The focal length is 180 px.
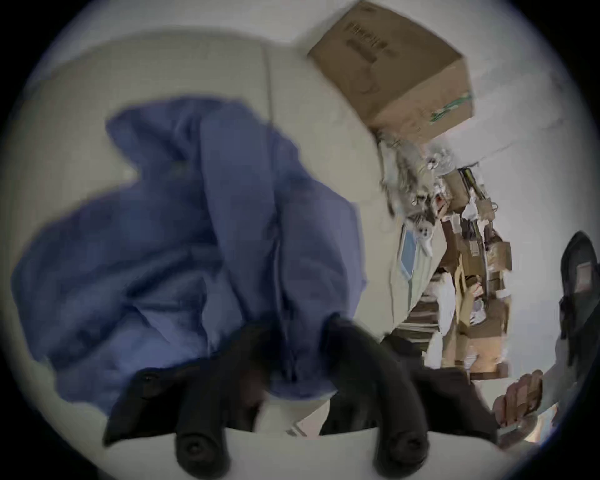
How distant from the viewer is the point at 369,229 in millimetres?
314

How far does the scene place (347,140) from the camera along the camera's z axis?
0.351 m

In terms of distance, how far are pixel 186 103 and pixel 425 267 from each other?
25.75 inches

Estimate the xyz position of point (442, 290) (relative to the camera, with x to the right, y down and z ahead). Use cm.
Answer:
(65.6, 22.8, 62.5)

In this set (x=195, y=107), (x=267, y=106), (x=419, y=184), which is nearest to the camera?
(x=195, y=107)

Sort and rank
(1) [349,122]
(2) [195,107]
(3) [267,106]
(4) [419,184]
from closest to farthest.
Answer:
(2) [195,107], (3) [267,106], (1) [349,122], (4) [419,184]

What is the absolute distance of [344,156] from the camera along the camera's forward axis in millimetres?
324

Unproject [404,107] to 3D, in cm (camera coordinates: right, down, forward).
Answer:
(39.1, -50.1, 46.6)

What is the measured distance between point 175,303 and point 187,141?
6.02 inches

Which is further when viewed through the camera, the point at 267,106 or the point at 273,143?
the point at 267,106

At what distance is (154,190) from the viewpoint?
4.83 inches

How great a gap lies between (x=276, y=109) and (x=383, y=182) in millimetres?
309

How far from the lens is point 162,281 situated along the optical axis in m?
0.115

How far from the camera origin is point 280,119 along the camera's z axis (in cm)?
25.1

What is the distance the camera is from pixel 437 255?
56.7cm

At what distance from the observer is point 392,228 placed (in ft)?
1.234

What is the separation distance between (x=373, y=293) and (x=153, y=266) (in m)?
0.310

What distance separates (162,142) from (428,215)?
64.4cm

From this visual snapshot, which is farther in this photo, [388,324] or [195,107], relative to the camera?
[388,324]

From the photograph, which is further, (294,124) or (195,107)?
(294,124)

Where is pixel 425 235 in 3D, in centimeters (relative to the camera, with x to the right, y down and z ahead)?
(39.2, -1.6, 46.7)

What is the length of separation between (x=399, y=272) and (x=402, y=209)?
181 mm

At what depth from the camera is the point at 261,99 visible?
240 millimetres
